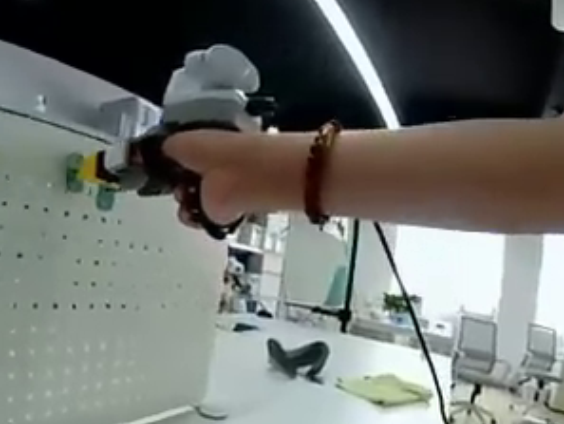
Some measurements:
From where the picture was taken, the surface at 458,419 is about 3.17 metres away.
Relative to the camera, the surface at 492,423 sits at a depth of 3.06 metres.
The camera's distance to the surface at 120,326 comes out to 0.46 metres.
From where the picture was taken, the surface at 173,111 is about 0.31 metres away.
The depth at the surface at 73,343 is 0.39 metres.
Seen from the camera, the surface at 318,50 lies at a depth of 3.42 metres.
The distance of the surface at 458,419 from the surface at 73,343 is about 3.80 metres.
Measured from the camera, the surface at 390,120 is 3.72 metres away.
